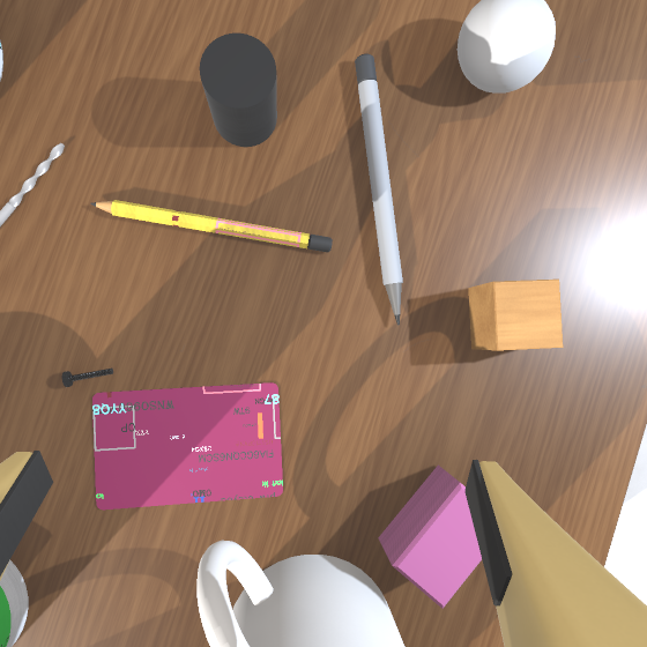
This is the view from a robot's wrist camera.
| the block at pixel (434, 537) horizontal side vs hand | right |
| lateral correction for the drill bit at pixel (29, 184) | left |
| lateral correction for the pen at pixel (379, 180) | right |
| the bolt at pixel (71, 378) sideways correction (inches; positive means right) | -4 |
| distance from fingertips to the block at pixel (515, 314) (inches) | 6 |
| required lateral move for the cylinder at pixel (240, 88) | left |
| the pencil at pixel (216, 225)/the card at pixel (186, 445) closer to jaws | card |
